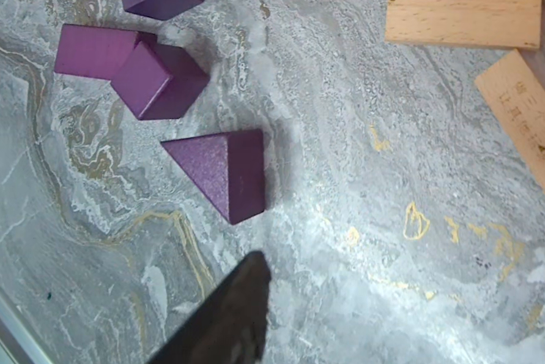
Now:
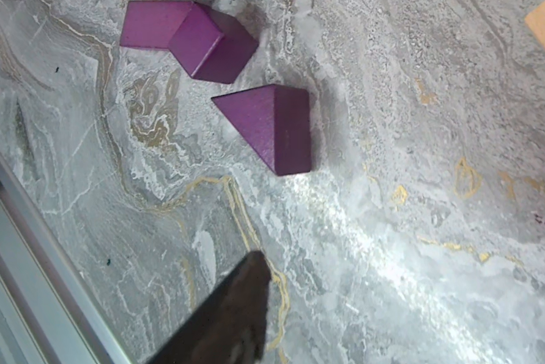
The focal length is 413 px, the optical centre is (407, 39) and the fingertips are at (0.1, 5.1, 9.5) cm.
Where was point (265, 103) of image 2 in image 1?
[219, 150]
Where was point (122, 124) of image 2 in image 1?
[59, 153]
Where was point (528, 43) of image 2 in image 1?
[476, 97]
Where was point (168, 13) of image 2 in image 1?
[110, 43]
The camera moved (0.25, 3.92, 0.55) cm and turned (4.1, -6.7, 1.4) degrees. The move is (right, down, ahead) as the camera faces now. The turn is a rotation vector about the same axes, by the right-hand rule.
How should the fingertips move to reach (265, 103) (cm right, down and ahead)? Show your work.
Same point in image 1: (219, 150)
Lens distortion: small
Corrected for the turn = (219, 150) rotated by (-4.1, 6.7, -1.4) degrees = (274, 181)
Disparity in y = 181 − 103 = 78 px
Pixels from centre = 181 − 39 = 142 px
Depth = (focal length × move down − pixels from centre × move ahead) ÷ disparity = (413 × 3.92 − 142 × 0.55) ÷ 78 = (1618.96 − 78.1) ÷ 78 = 1540.86 ÷ 78 = 19.8 cm
Right of the camera ≈ -6.8 cm
Down from the camera ≈ 2.9 cm
Offset = (right, down, depth) − fingertips = (-6.8, 2.9, 19.8) − (0.1, 5.1, 9.5) = (-6.9, -2.2, 10.3) cm
Between the fingers? no
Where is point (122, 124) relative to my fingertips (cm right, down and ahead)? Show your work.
Same point in image 1: (59, 153)
Lens distortion: small
Corrected for the turn = (59, 153) rotated by (-4.1, 6.7, -1.4) degrees = (131, 182)
Disparity in y = 182 − 124 = 58 px
Pixels from centre = 182 − 39 = 143 px
Depth = (focal length × move down − pixels from centre × move ahead) ÷ disparity = (413 × 3.92 − 143 × 0.55) ÷ 58 = (1618.96 − 78.65) ÷ 58 = 1540.31 ÷ 58 = 26.6 cm
Right of the camera ≈ -18.4 cm
Down from the camera ≈ 5.2 cm
Offset = (right, down, depth) − fingertips = (-18.4, 5.2, 26.6) − (0.1, 5.1, 9.5) = (-18.5, 0.1, 17.1) cm
Between the fingers? no
